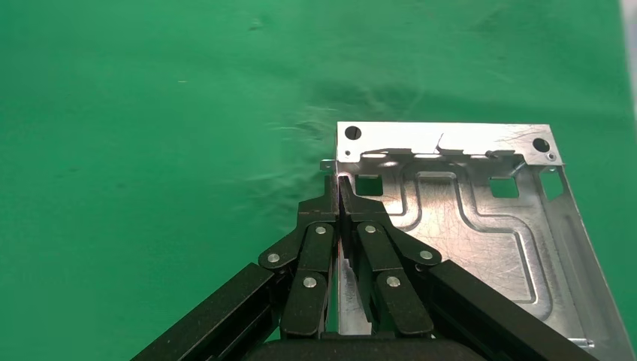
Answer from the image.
1. the spot at column 183, row 344 further than 29 millimeters from cam
Yes or no?
Yes.
2. For the spot at column 421, row 262 and the spot at column 532, row 25, which is farther from the camera?
spot at column 532, row 25
3. Calculate the distance from the spot at column 421, row 262 to the spot at column 532, row 25. Report lengths in mm. Leave out the unit.
189
